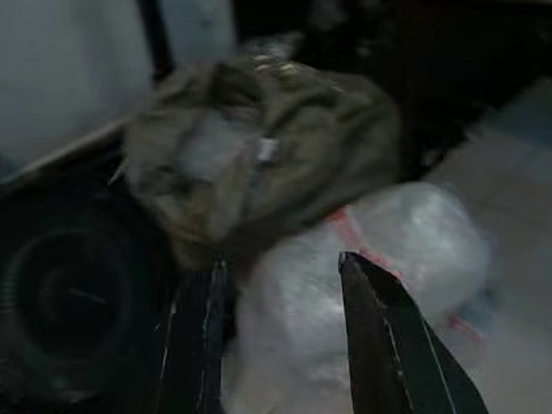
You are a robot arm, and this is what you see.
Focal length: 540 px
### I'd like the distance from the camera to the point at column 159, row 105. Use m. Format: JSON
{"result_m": 1.079}

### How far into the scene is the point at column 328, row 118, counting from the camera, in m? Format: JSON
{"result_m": 1.032}

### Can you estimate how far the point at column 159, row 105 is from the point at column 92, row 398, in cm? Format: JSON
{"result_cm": 61.5}

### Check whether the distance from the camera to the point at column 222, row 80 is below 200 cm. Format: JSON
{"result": true}

